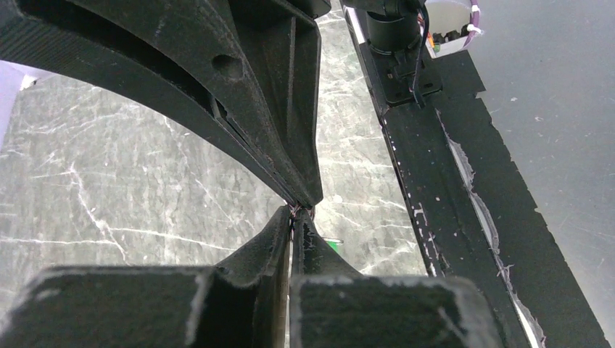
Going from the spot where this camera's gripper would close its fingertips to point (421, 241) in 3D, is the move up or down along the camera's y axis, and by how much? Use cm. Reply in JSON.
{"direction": "down", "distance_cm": 5.2}

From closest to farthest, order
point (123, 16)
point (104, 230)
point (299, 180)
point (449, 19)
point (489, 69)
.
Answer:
1. point (123, 16)
2. point (299, 180)
3. point (489, 69)
4. point (449, 19)
5. point (104, 230)

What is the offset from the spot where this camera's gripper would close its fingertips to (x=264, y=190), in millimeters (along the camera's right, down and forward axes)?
(-49, 1, 258)

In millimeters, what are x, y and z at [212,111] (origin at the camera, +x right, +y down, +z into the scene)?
(-31, -22, 105)

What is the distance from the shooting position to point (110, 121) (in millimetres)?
546

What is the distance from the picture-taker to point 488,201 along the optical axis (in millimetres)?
322

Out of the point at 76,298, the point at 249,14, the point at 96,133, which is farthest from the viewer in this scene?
the point at 96,133

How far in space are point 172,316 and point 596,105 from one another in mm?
442

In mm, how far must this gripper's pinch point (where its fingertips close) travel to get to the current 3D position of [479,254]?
245

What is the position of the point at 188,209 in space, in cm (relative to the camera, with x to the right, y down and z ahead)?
(-16.3, 4.6, 43.1)

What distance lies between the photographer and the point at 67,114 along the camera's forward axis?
1.936 feet

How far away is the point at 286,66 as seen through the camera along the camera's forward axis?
0.120 metres

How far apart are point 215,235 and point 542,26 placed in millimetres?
479

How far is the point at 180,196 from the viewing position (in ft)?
1.452

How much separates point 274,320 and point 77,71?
0.082 m

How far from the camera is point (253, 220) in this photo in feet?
1.300

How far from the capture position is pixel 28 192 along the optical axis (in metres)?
0.541

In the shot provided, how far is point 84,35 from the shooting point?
0.073 m

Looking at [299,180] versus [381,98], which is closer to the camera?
[299,180]

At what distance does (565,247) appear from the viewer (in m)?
0.289

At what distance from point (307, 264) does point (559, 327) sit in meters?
0.308

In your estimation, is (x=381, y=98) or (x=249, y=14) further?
(x=381, y=98)

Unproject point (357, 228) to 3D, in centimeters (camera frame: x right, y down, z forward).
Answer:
(5.7, 5.9, 35.5)

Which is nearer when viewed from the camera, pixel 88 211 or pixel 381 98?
pixel 381 98

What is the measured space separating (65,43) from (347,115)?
0.360 meters

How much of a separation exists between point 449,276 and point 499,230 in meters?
0.067

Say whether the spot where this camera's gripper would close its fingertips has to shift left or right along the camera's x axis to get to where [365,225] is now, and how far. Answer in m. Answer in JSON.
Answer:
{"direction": "right", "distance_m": 0.072}
